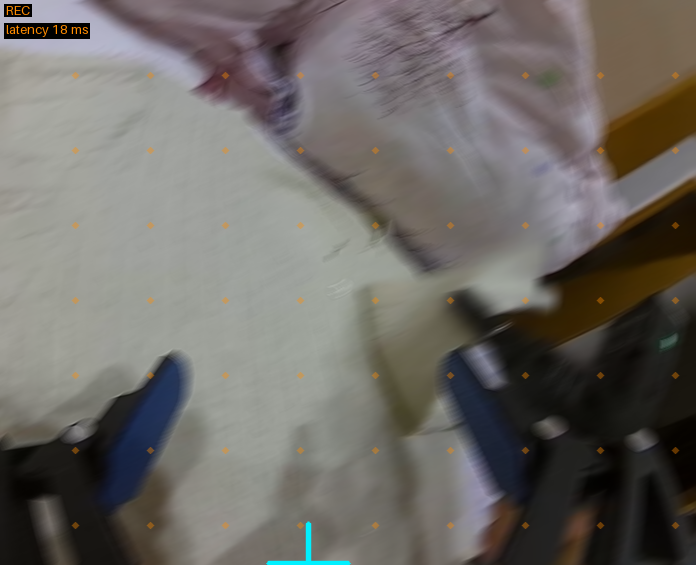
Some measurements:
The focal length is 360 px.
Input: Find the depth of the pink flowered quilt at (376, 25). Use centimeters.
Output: 24.2 centimetres
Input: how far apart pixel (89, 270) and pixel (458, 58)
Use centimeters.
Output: 31.4 centimetres
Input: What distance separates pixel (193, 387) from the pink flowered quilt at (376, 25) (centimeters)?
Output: 29.2 centimetres
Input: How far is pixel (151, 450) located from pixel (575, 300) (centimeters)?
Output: 195.3 centimetres
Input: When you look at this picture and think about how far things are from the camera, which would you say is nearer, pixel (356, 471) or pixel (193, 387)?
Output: pixel (193, 387)
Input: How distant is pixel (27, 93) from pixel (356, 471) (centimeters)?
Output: 27.6 centimetres
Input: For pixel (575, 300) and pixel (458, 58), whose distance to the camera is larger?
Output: pixel (575, 300)
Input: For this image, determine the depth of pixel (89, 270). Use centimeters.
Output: 11.4 centimetres
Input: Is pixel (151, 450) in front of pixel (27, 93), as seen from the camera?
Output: yes
